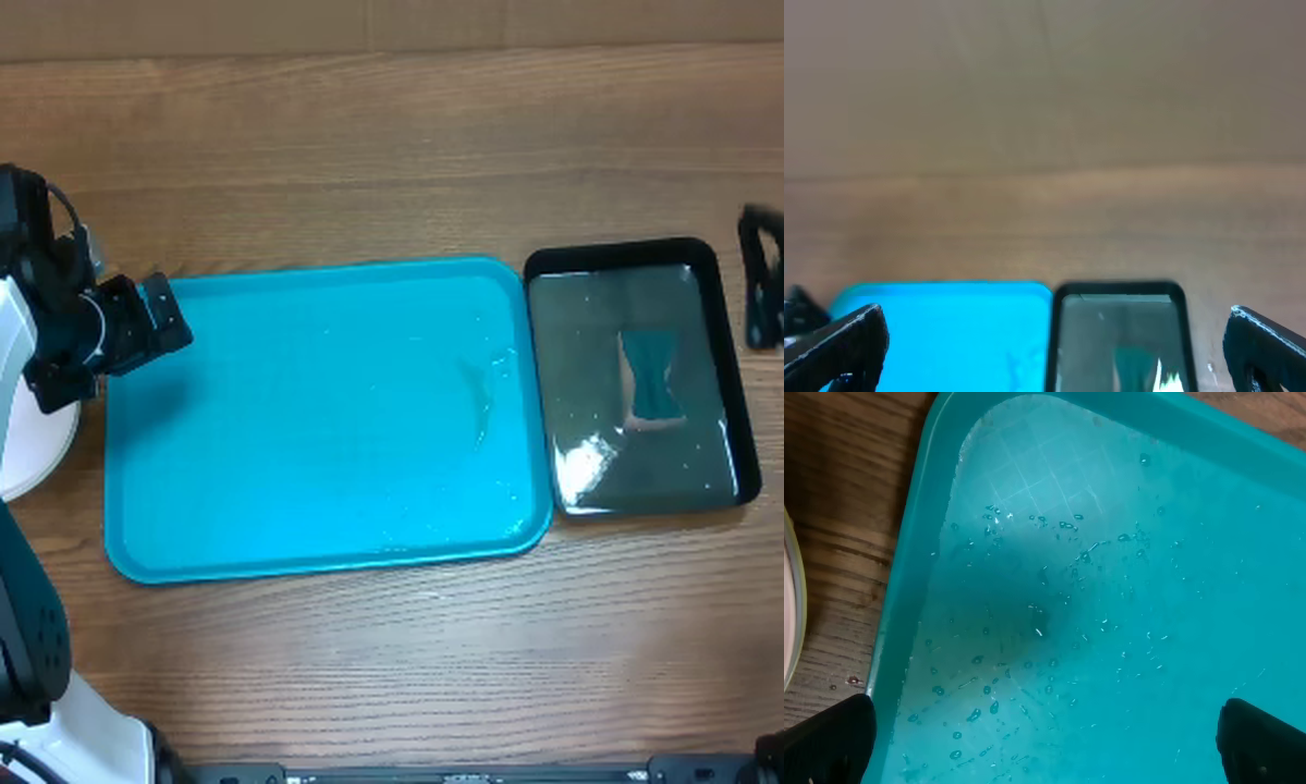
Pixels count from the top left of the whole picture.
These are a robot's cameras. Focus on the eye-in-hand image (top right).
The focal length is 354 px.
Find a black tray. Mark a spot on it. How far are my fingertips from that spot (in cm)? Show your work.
Where the fingertips would meet: pixel (1053, 324), depth ≈ 9.5 cm
Black tray: pixel (1057, 343), depth ≈ 51.1 cm
Forward = object depth - fingertip depth = 51.1 - 9.5 = 41.6 cm
Right of the fingertips ≈ 0.5 cm
Down from the fingertips ≈ 18.2 cm
Distance = √(forward² + right² + down²) = √(41.6² + 0.5² + 18.2²) = 45.4 cm
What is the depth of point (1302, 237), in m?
0.53
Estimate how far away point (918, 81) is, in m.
0.63
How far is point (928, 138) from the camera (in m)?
0.73
